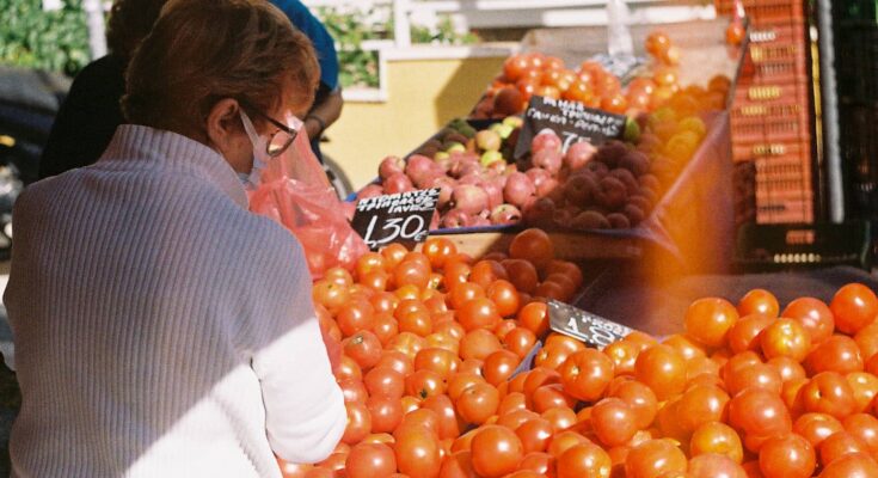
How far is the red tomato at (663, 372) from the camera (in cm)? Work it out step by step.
Endpoints: (642, 351), (683, 388)
Physical size ≈ 12.6 cm
Size in the image = √((683 - 642)² + (388 - 351)²) = 55 px
Focal length ≈ 1120 px
Distance from the camera = focal length · physical size / size in the image = 1120 · 12.6 / 55 = 256.6 cm
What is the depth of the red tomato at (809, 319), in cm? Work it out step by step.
Endpoints: (792, 300), (832, 334)
Physical size ≈ 13.4 cm
Size in the image = √((832 - 792)² + (334 - 300)²) = 52 px
Distance from the camera = focal length · physical size / size in the image = 1120 · 13.4 / 52 = 288.6 cm
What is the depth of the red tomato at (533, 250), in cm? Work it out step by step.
Endpoints: (508, 248), (554, 248)
Physical size ≈ 16.5 cm
Size in the image = 554 - 508 = 46 px
Distance from the camera = focal length · physical size / size in the image = 1120 · 16.5 / 46 = 401.7 cm
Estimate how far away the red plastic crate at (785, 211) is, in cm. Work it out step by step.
Endpoints: (756, 211), (814, 210)
Physical size ≈ 32.4 cm
Size in the image = √((814 - 756)² + (211 - 210)²) = 58 px
Distance from the camera = focal length · physical size / size in the image = 1120 · 32.4 / 58 = 625.7 cm
